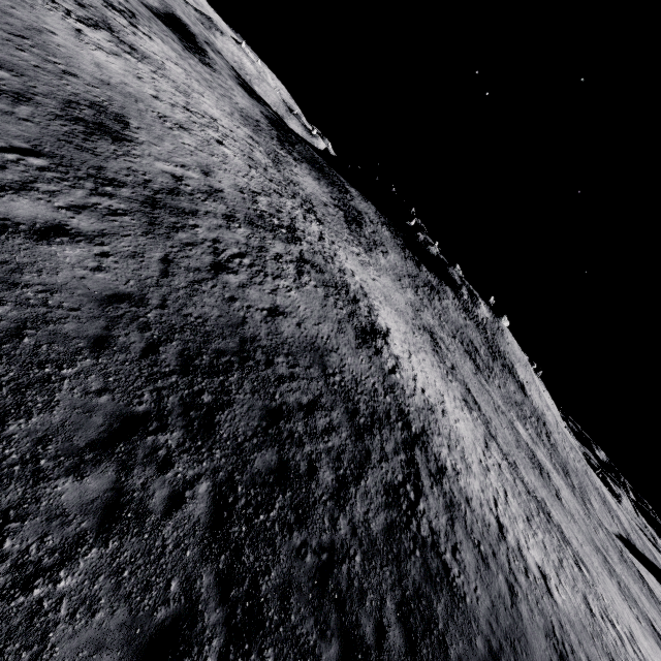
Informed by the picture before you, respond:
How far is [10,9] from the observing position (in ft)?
49.4

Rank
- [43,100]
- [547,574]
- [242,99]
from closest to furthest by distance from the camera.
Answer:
1. [43,100]
2. [547,574]
3. [242,99]

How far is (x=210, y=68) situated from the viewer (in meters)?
59.0

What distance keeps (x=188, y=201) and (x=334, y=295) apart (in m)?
9.99

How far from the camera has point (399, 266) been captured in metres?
60.5

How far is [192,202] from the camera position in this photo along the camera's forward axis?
16.1 meters

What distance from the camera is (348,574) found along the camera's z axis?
849cm

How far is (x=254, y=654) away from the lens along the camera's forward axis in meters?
6.16

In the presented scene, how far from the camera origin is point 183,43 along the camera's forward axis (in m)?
55.4

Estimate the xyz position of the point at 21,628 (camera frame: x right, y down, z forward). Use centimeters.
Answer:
(-440, 424, 470)

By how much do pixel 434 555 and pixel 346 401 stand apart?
6.06 meters

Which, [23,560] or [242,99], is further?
[242,99]

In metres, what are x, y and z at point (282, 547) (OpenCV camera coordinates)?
(-1.15, 5.19, 7.89)

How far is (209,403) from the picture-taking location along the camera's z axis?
9.31m

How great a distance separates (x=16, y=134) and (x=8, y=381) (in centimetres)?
952

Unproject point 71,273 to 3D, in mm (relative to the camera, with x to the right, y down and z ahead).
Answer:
(-7149, -1584, 9133)

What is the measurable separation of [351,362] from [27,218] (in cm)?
1314

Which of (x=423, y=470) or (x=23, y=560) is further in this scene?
(x=423, y=470)

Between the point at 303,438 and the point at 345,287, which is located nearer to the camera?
the point at 303,438

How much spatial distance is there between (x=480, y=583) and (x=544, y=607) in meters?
4.80

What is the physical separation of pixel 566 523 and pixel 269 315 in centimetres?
3543

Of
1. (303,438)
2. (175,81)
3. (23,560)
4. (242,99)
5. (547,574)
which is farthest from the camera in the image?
(242,99)

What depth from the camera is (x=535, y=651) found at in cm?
1124
